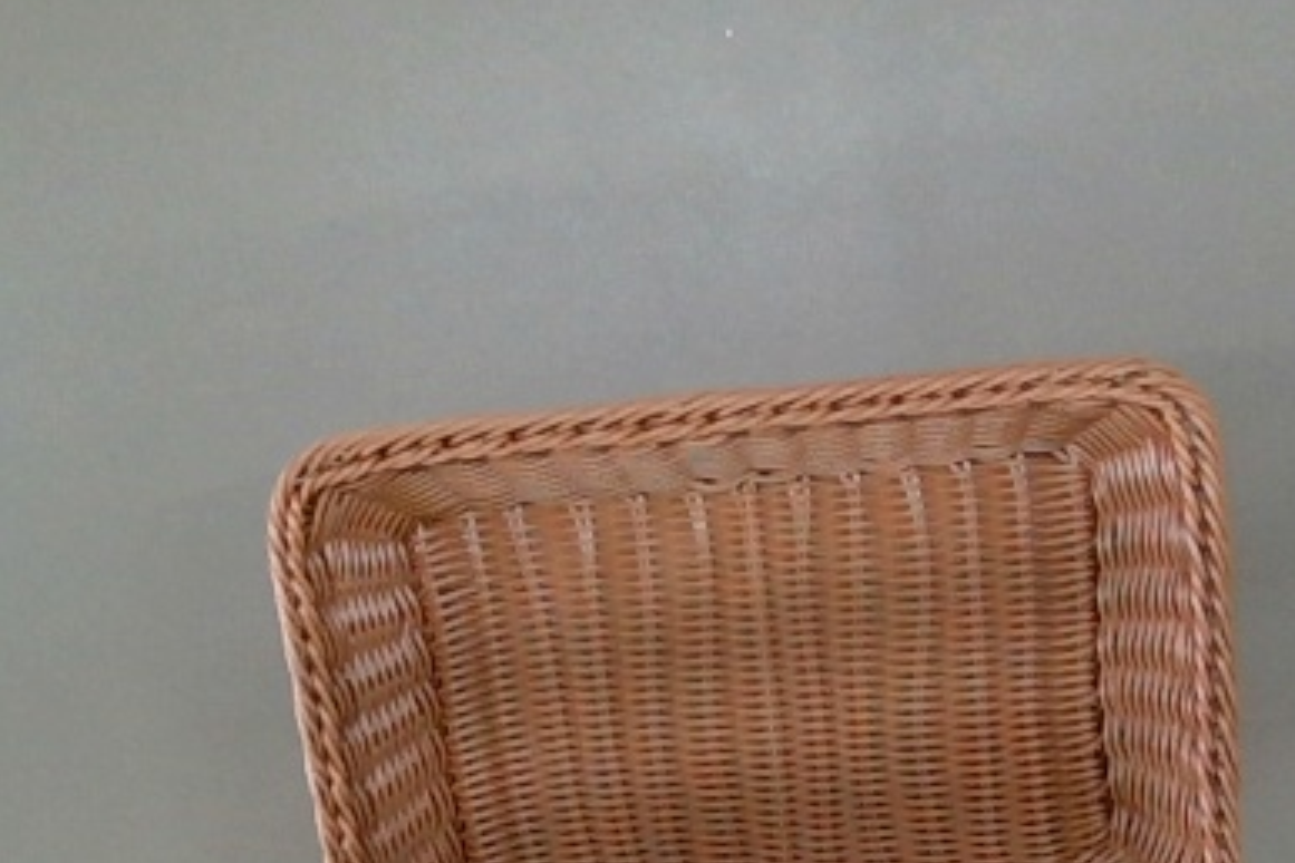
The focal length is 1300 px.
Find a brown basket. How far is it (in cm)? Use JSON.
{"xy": [747, 409], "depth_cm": 45.8}
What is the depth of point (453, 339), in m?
0.512
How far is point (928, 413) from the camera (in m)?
0.455
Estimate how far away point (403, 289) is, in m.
0.508
